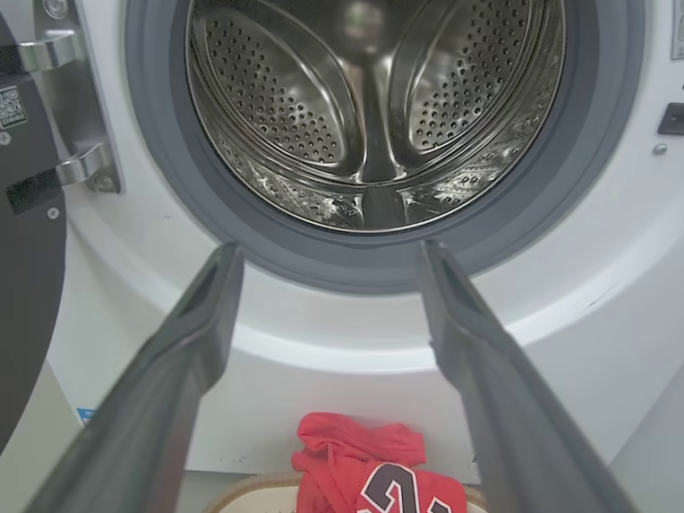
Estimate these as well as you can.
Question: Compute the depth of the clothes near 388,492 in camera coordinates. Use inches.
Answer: 16.3 in

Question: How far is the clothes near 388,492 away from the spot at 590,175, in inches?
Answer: 12.8 in

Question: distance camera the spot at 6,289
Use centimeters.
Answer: 27.0 cm

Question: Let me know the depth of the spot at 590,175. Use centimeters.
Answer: 32.0 cm

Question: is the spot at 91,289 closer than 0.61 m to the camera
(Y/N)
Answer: Y

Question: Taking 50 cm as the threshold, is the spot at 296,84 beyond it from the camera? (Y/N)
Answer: Y

